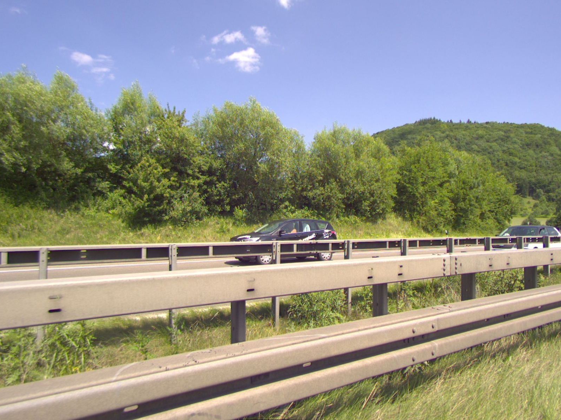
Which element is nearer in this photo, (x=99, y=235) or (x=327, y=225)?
(x=327, y=225)

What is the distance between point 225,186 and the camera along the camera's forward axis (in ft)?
86.5

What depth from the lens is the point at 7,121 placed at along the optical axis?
19123 millimetres

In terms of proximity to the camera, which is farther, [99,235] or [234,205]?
[234,205]

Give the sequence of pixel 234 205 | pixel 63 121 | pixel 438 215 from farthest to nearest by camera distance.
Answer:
pixel 438 215 → pixel 234 205 → pixel 63 121

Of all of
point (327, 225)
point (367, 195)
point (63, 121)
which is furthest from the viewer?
point (367, 195)

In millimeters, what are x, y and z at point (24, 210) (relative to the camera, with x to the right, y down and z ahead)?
(-14936, 12, 19659)

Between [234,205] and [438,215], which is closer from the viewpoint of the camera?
[234,205]

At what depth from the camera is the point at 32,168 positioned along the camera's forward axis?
2195 centimetres

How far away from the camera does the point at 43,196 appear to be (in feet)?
70.6

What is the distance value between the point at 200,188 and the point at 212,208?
2079 millimetres

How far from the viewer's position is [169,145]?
2395 centimetres

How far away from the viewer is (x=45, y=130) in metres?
19.4

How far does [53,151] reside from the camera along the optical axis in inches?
823

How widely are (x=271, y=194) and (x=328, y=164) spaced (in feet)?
24.8

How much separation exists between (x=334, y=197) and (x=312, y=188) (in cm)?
339

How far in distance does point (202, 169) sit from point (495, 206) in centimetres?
4150

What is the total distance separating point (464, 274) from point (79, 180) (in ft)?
84.7

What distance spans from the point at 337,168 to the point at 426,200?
1159cm

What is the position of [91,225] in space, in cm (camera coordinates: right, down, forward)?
(-1174, 92, 2106)

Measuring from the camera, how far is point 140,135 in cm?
2365

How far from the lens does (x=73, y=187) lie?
77.5 feet

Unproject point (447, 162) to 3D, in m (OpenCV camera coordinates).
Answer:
(20.29, -5.49, 42.69)
